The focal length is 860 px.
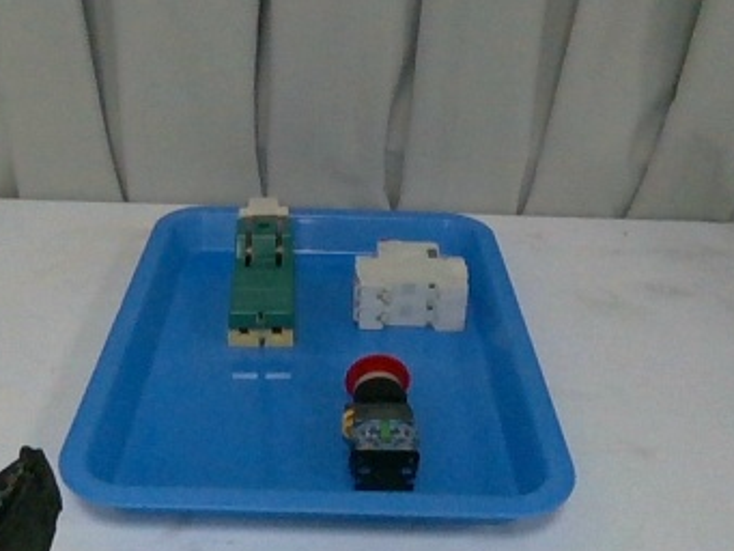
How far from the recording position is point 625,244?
73.1 centimetres

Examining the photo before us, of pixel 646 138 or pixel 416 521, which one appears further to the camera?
pixel 646 138

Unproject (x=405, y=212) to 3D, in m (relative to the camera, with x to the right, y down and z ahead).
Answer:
(0.030, -0.050, 0.688)

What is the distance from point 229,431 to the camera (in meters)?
0.497

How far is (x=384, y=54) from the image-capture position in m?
0.667

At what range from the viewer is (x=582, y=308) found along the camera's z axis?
63.9cm

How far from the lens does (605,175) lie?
74.4 cm

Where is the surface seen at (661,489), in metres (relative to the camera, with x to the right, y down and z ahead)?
(0.161, 0.117, 0.479)

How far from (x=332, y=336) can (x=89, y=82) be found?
29.5cm

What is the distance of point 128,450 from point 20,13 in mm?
364

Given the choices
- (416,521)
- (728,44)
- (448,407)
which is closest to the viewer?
(416,521)

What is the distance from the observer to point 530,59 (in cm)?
67.7

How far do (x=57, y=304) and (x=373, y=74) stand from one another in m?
0.298

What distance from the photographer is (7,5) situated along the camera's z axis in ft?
2.086

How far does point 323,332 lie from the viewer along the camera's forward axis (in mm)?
590

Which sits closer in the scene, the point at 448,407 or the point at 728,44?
the point at 448,407

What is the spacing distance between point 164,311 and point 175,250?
0.067m

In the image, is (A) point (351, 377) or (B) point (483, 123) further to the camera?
(B) point (483, 123)

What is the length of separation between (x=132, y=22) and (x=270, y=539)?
415 mm

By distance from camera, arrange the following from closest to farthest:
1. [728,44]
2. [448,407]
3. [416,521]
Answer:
[416,521] < [448,407] < [728,44]

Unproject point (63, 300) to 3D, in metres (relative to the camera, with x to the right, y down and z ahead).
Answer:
(-0.223, 0.018, 0.617)

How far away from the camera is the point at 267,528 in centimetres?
43.8

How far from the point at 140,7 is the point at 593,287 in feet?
1.327
